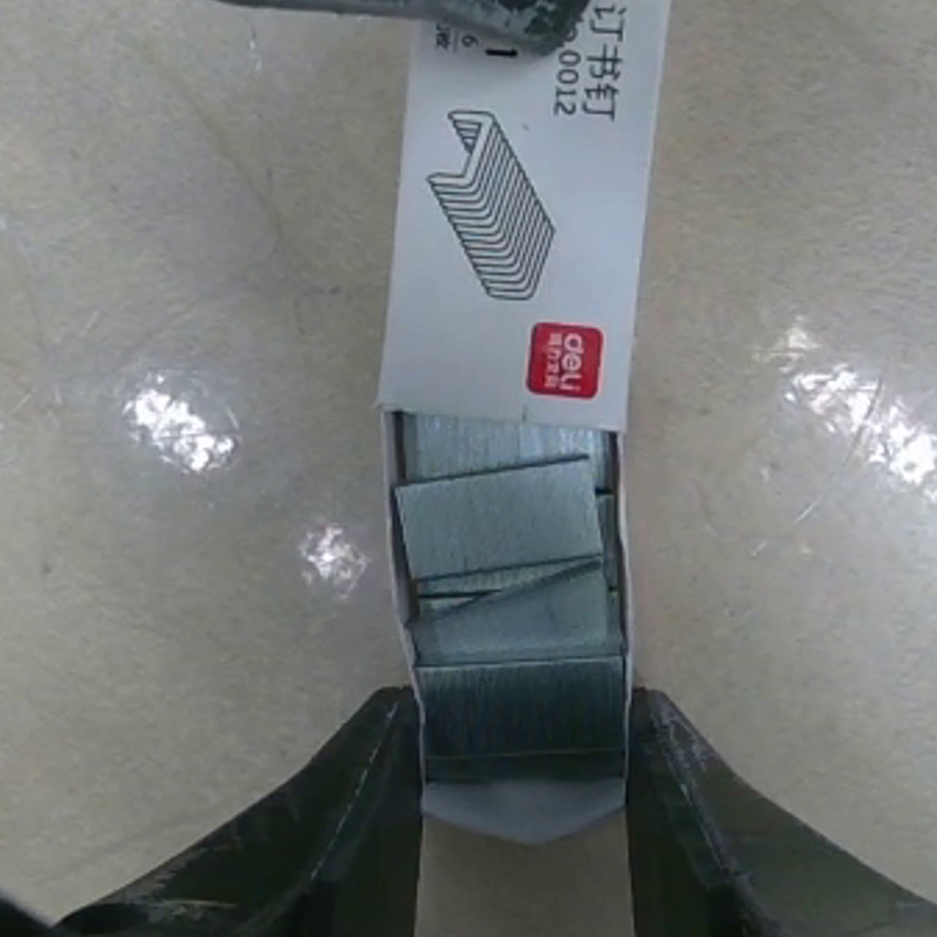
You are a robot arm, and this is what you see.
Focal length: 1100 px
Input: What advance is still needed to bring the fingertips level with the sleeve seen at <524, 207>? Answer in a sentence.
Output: The fingertips would draw level with the sleeve seen at <524, 207> after a forward move of 3.4 centimetres.
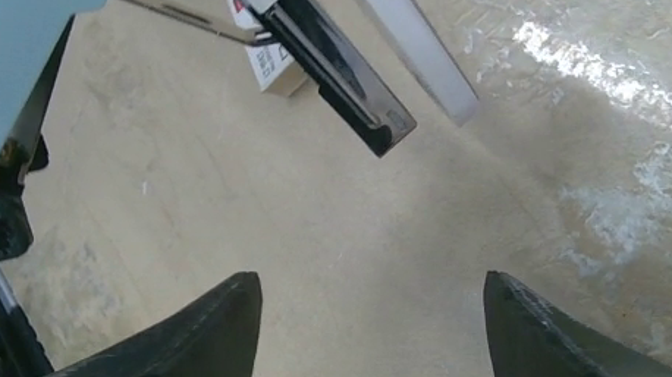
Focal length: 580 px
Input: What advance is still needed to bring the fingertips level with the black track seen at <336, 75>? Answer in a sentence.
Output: The fingertips would draw level with the black track seen at <336, 75> after a forward move of 2.2 centimetres.
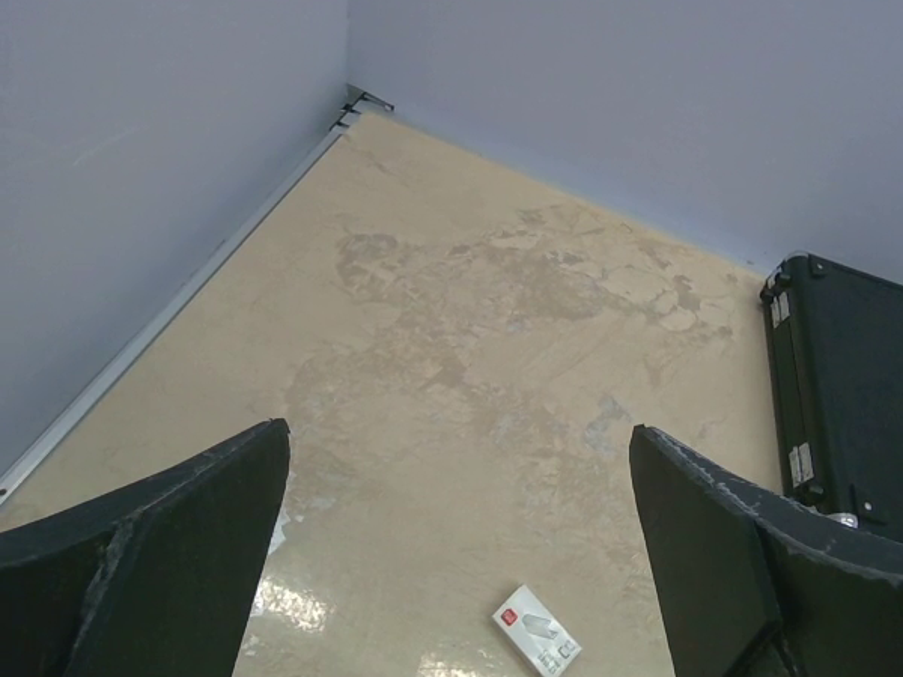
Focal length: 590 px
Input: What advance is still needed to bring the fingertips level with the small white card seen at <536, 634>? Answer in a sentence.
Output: The fingertips would draw level with the small white card seen at <536, 634> after a forward move of 2.8 centimetres.
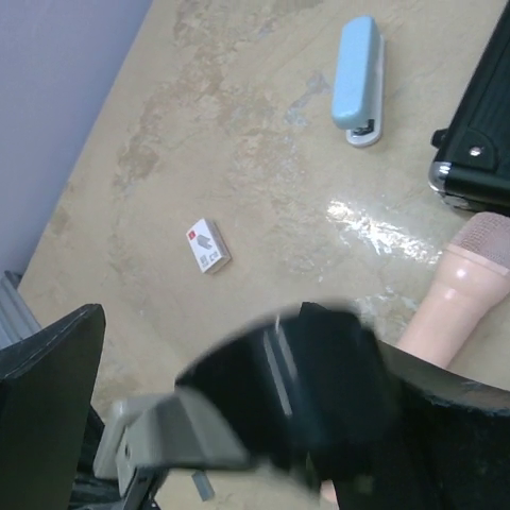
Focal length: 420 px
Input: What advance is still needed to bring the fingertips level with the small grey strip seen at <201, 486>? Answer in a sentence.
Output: The fingertips would draw level with the small grey strip seen at <201, 486> after a forward move of 0.9 centimetres.
